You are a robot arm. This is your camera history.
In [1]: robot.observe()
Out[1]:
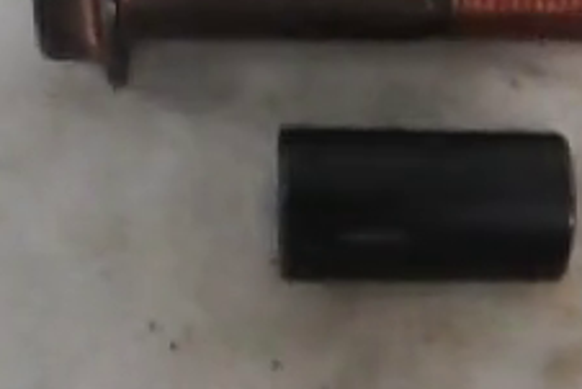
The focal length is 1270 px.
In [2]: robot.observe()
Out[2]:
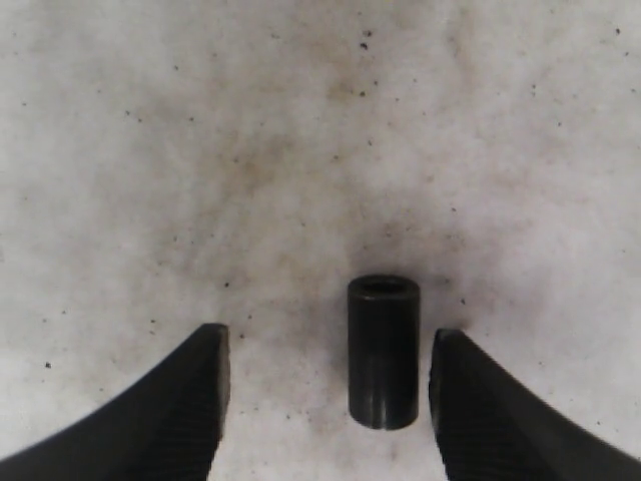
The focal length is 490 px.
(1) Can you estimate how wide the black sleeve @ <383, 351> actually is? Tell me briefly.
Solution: I'd estimate 1.8 centimetres.
